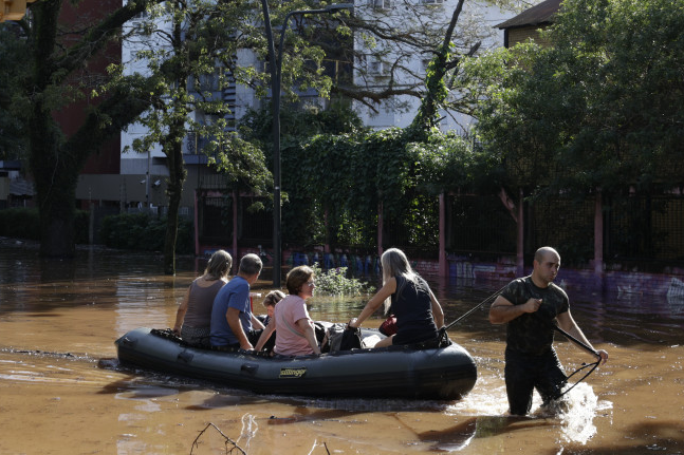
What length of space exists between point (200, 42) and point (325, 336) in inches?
527

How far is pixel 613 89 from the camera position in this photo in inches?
828

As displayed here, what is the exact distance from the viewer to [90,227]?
139 ft

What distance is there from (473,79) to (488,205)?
4.81m

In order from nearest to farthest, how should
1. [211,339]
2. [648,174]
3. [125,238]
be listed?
[211,339], [648,174], [125,238]

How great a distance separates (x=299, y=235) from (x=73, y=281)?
9.86 metres

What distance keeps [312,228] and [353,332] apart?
22067 mm

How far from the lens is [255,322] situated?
11.5 m

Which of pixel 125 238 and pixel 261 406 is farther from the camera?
pixel 125 238

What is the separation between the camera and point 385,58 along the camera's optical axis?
3369 centimetres

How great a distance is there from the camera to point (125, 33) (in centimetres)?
2937

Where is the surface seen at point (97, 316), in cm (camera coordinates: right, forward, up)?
(-417, 1695, -152)

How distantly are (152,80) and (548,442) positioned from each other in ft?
54.9

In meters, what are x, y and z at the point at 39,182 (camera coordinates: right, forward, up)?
(-9.66, 31.65, 1.45)

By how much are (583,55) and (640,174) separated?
3122 mm

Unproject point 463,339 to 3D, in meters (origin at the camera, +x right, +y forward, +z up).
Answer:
(1.76, 14.49, -1.62)

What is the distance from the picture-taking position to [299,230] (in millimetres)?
32387

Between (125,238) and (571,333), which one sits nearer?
(571,333)

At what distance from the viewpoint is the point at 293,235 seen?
1277 inches

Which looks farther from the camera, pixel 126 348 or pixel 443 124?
pixel 443 124

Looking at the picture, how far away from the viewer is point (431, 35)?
32.1m

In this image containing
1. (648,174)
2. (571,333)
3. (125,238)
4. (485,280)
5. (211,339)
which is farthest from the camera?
(125,238)

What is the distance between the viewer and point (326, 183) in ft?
100.0
